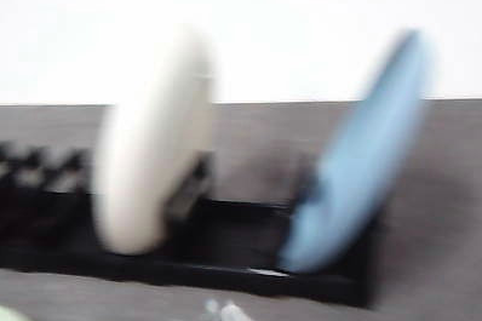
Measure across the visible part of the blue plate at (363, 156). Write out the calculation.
True span ≈ 17.9 cm
Edge pixels: (296, 271), (427, 54)
Span in pixels = sqrt((427 - 296)^2 + (271 - 54)^2) = 253 px
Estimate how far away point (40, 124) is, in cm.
83.3
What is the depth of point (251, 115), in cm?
76.7
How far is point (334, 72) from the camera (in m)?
0.755
